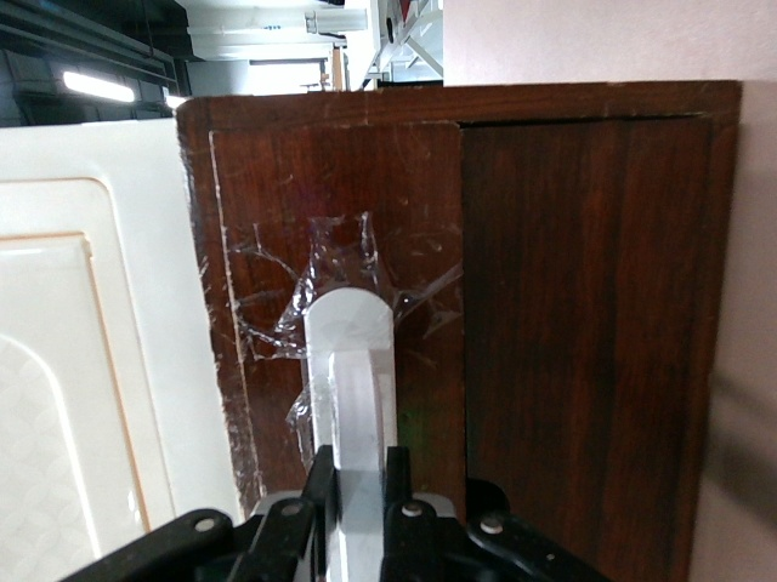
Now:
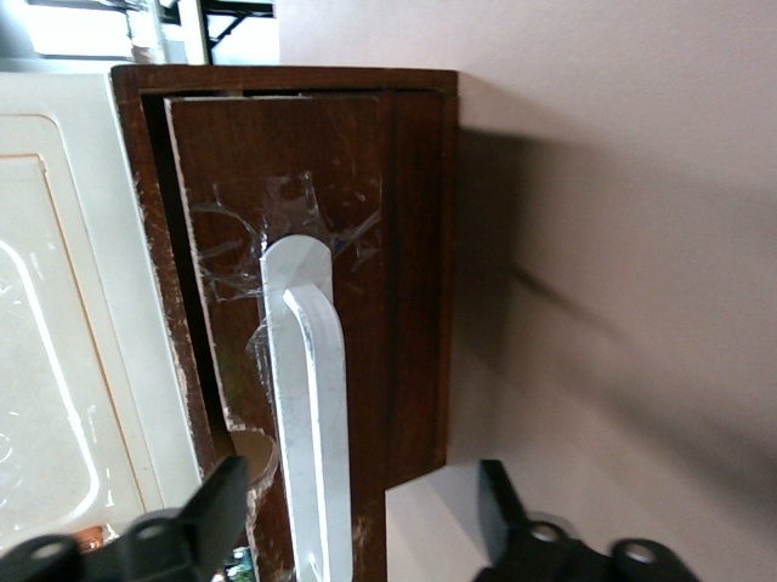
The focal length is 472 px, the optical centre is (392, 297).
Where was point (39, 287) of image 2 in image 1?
[74, 416]
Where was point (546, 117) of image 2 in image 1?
out of view
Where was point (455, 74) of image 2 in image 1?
[738, 87]
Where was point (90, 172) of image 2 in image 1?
[148, 257]
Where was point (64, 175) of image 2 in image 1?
[114, 261]
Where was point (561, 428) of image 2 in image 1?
out of view
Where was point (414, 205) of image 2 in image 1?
[646, 311]
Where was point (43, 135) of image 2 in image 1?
[90, 206]
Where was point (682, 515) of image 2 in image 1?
out of view
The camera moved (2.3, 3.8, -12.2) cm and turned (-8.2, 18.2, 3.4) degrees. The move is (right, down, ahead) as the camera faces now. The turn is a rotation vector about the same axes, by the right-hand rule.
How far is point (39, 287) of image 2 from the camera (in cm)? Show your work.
Same point in image 1: (74, 416)
Lens distortion: small
With the camera's turn undone = (74, 416) rotated by (8.2, -18.2, -3.4) degrees = (-187, 403)
Shift in x = -187 - 39 = -226 px
Pixels from centre = -187 - 392 = -579 px
Depth = (focal length * move right - pixels from centre * move ahead) / shift = (472 * 2.3 - (-579) * (-12.2)) / (-226) = (1085.6 - 7063.8) / (-226) = -5978.2 / (-226) = 26.5 cm
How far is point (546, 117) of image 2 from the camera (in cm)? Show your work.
Same point in image 1: out of view, so can't triangulate
Estimated depth ~ 25.7 cm
